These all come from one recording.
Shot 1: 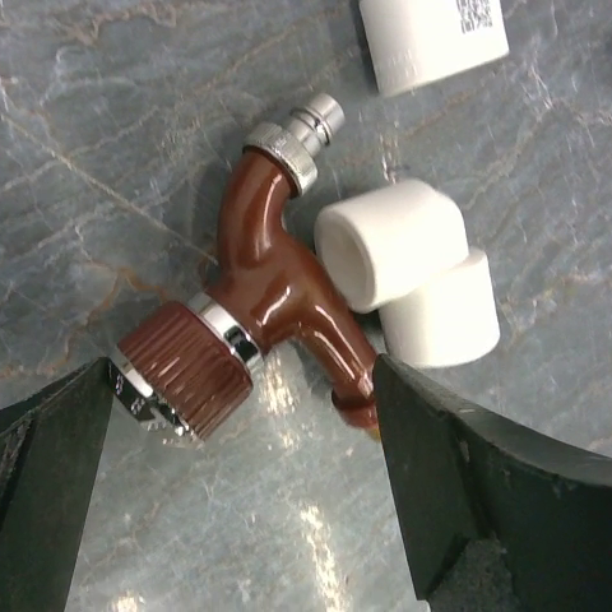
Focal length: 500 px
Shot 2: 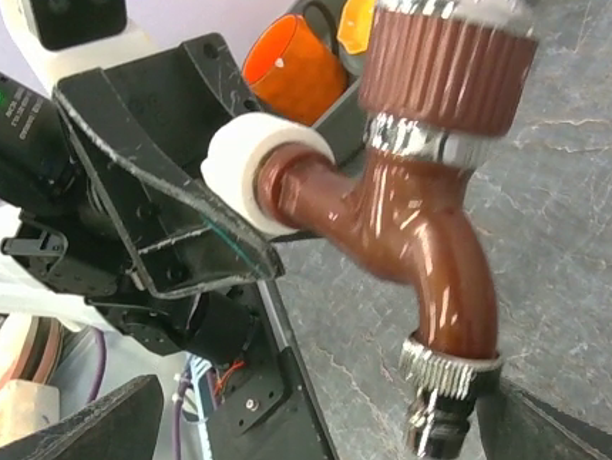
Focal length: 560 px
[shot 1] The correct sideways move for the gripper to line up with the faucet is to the left.
